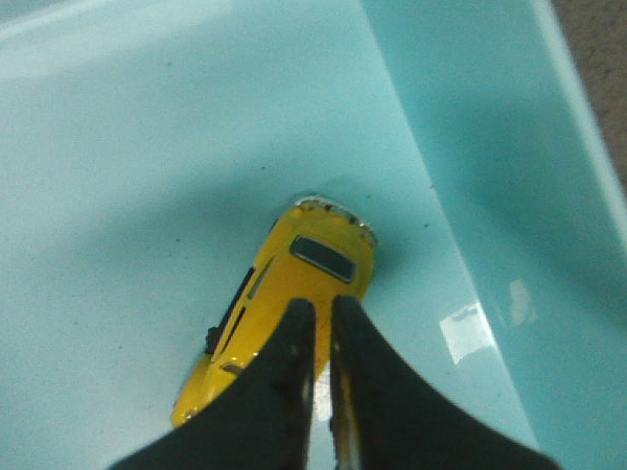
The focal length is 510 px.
**From the camera, how far is the point at (276, 182)?**
21.6 cm.

**distance camera the point at (576, 273)**
17.2 cm.

**Along the viewing direction, how far away is the point at (83, 341)?**
21.1 cm.

**What's farther from the viewpoint: the point at (494, 4) or the point at (135, 439)?**
The point at (135, 439).

